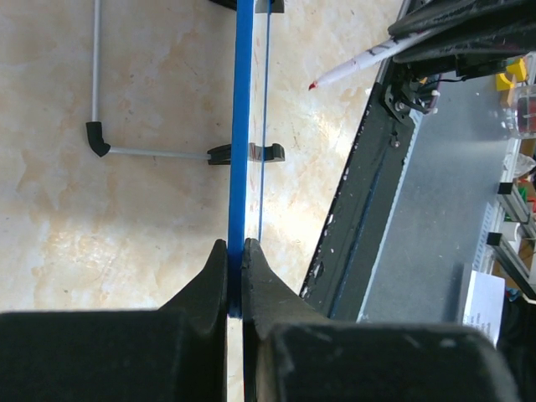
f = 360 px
what sideways move puts the gripper in line with the white marker? Round it.
Answer: right by 3 inches
Quick check: fingertips to the white marker, along the approach axis, how far? Round it.
Answer: 5 inches
